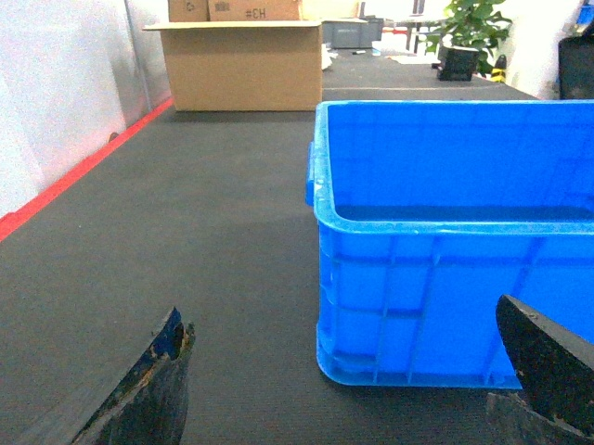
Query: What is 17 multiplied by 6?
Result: 17 multiplied by 6 is 102.
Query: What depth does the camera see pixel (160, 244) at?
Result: It's about 0.52 metres away.
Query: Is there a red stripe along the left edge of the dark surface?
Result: Yes, a red stripe runs along the left edge of the dark surface.
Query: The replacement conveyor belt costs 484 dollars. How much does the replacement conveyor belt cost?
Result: 484 dollars
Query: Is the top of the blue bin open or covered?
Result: The top of the blue bin is open.
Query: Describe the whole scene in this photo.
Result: A bright blue plastic bin with perforated sides sits on a dark grey surface, partly cut off at the right. Cardboard boxes and some greenery are visible in the background, and two dark gripper fingers reach in from the bottom of the view.
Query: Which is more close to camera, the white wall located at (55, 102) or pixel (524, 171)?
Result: Looks like pixel (524, 171).
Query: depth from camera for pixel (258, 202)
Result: Maybe 0.63 metres.
